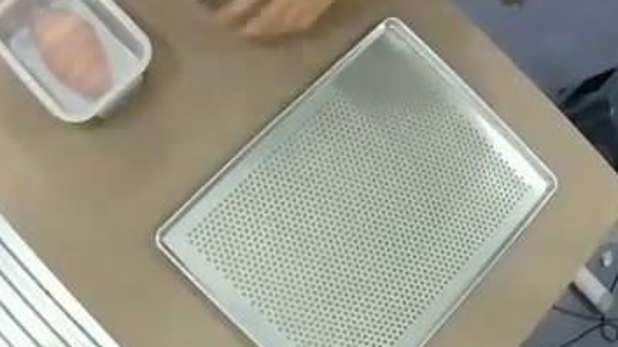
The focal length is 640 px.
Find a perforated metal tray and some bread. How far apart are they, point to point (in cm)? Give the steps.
Perforated metal tray: at (344, 233), depth ~ 73.2 cm
Bread: at (69, 42), depth ~ 67.6 cm
Offset in the image plane ~ 38.8 cm
Depth offset = 73.2 - 67.6 = 5.6 cm
Distance = sqrt(offset in the image plane**2 + depth offset**2) = sqrt(38.8**2 + 5.6**2) = 39.2 cm
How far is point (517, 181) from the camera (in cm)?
77.8
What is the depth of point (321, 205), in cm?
73.3
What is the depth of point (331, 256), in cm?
72.5
